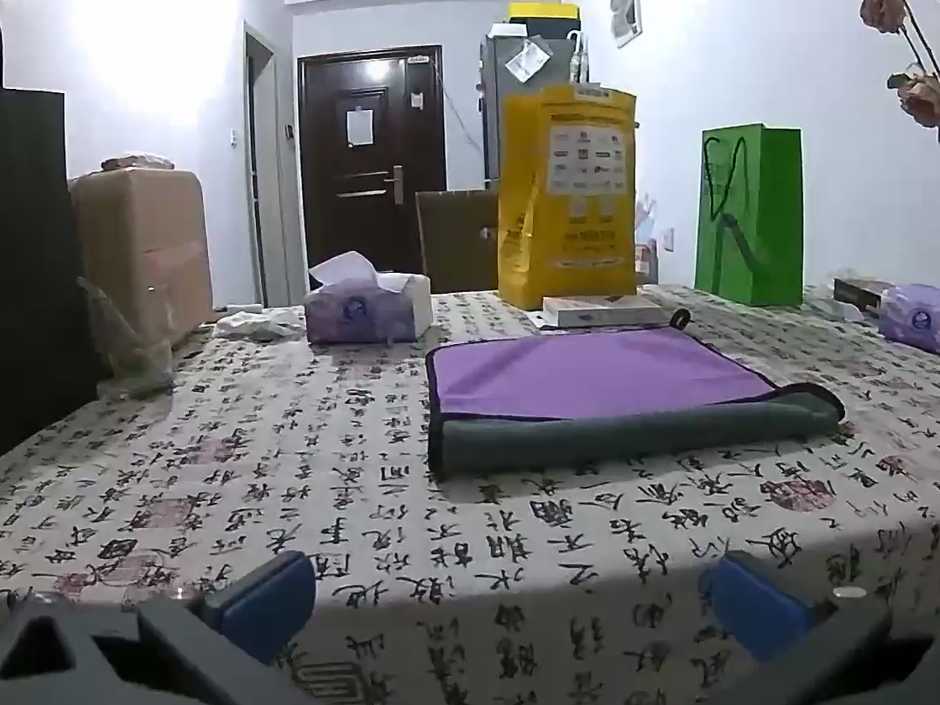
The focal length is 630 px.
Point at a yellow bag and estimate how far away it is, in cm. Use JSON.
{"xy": [568, 166], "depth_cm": 77.7}
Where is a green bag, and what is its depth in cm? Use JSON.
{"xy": [750, 227], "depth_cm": 84.0}
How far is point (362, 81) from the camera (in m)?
4.432
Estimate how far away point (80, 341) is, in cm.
51.6
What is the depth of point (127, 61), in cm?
229.9
